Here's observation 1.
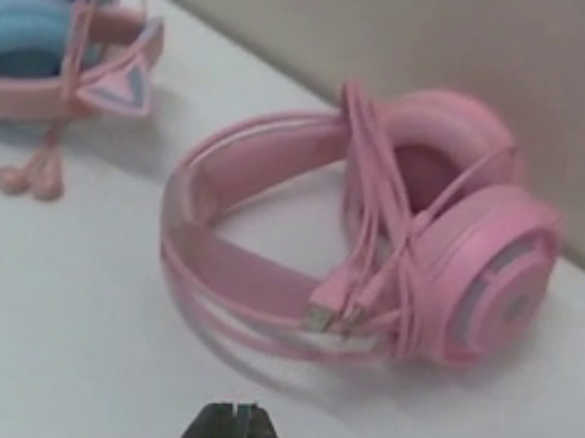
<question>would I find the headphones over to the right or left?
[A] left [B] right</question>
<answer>[B] right</answer>
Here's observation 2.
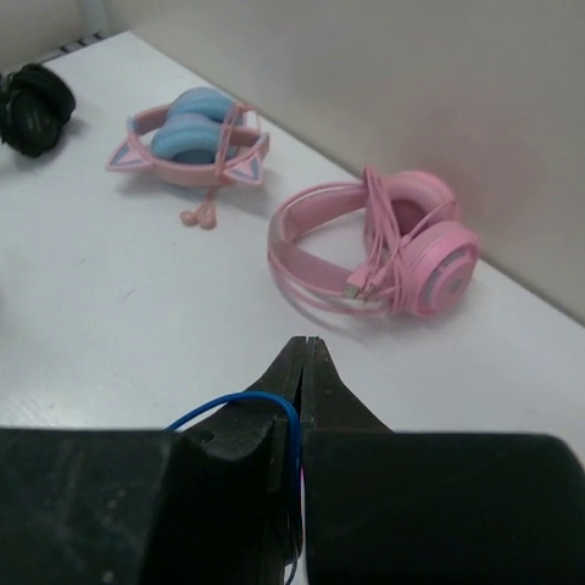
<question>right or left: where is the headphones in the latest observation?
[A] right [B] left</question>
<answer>[A] right</answer>
